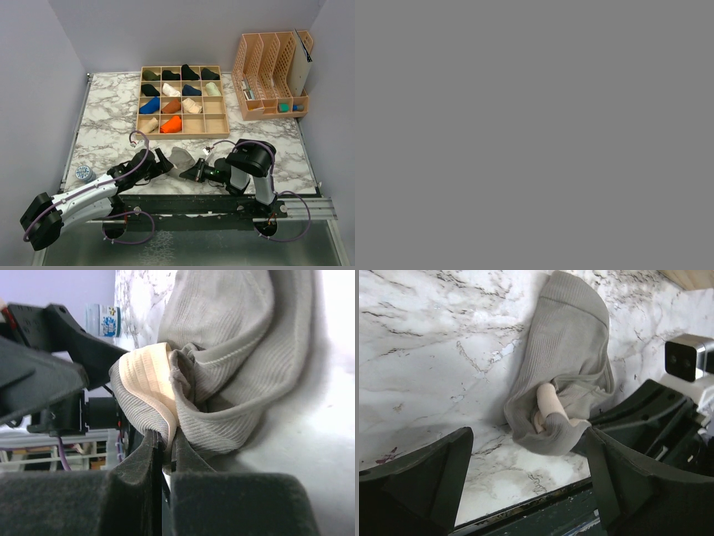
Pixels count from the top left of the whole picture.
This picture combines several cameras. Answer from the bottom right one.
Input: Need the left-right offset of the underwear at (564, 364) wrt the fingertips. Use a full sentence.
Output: The TCP must translate sideways to align with the underwear at (564, 364), by 1.2 inches to the right.
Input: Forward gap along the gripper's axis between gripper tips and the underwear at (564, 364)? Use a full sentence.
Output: The forward offset of the underwear at (564, 364) from the gripper's fingertips along the approach axis is 2.9 inches.
